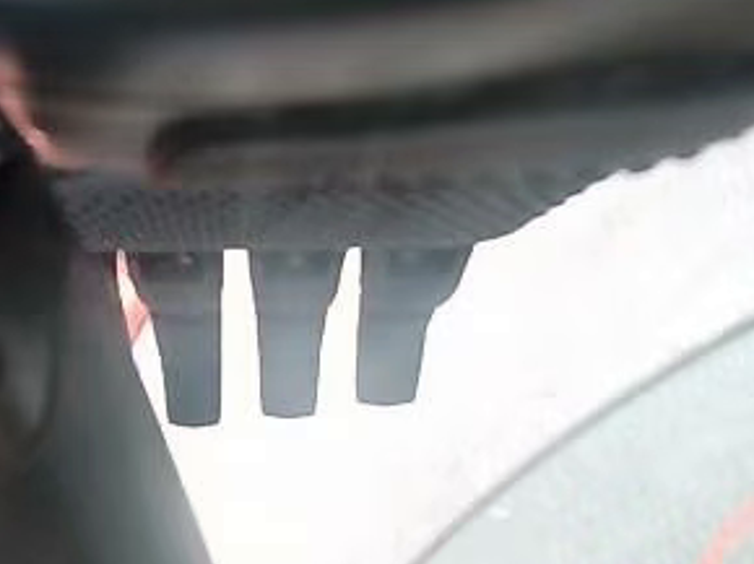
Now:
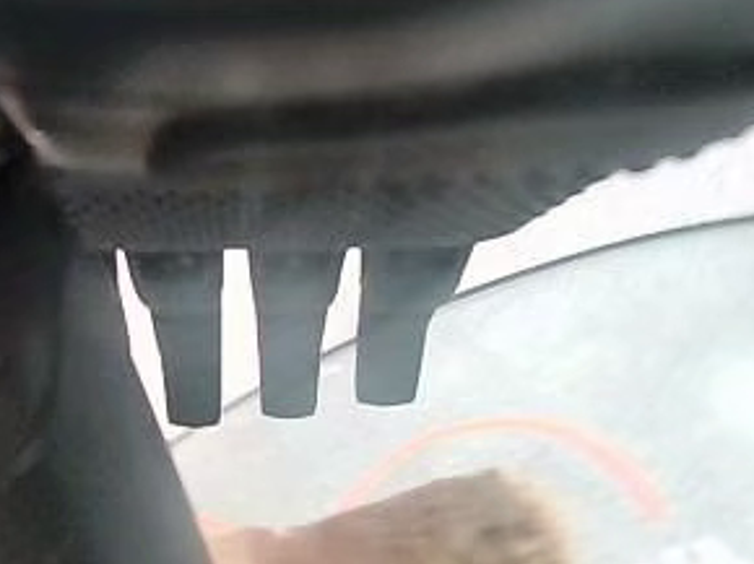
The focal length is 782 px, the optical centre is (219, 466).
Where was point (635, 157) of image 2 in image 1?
on the gripper
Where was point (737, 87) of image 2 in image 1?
on the gripper
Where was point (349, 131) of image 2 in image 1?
on the gripper
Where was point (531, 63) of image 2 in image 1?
on the gripper
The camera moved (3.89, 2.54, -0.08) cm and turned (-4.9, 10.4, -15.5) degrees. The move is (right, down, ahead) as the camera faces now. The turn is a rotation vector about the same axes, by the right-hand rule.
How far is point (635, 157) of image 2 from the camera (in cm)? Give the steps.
Match in image 1: it moves with the camera, so can't triangulate
Depth ≈ 5.8 cm
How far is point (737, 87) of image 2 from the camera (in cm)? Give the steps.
Match in image 1: it moves with the camera, so can't triangulate
Depth ≈ 5.1 cm
